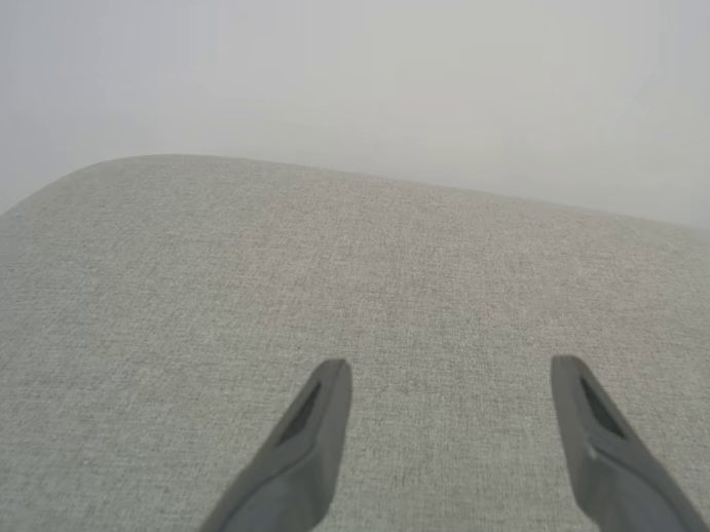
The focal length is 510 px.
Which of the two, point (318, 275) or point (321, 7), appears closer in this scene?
point (318, 275)

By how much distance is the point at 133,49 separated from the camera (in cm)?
58.8

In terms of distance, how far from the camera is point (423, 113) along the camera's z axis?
22.29 inches

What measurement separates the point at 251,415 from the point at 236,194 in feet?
0.668

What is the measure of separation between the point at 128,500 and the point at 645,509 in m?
0.170

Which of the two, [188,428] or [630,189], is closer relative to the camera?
[188,428]

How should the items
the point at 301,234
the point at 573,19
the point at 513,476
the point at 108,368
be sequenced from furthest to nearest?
the point at 573,19
the point at 301,234
the point at 108,368
the point at 513,476

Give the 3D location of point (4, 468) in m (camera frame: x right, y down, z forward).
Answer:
(-0.120, 0.071, 0.194)

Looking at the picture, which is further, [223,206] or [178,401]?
[223,206]

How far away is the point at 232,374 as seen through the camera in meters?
0.225

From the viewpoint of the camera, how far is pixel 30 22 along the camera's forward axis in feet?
1.942

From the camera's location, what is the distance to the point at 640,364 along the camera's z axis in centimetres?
22.3

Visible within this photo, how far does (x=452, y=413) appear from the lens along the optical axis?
0.664 ft

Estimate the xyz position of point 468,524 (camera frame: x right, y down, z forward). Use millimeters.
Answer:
(38, 89, 166)

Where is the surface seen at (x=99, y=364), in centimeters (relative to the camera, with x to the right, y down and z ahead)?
(-10.6, 4.2, 23.4)

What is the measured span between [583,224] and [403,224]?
0.141m

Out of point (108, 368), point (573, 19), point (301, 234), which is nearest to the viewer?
point (108, 368)

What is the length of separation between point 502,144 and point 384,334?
400 millimetres

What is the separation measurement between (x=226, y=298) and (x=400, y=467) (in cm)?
13.0

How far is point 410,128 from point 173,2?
266 millimetres

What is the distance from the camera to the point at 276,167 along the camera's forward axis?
0.432m

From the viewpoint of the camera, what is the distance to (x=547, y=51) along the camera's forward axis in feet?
1.670

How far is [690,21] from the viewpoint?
465mm
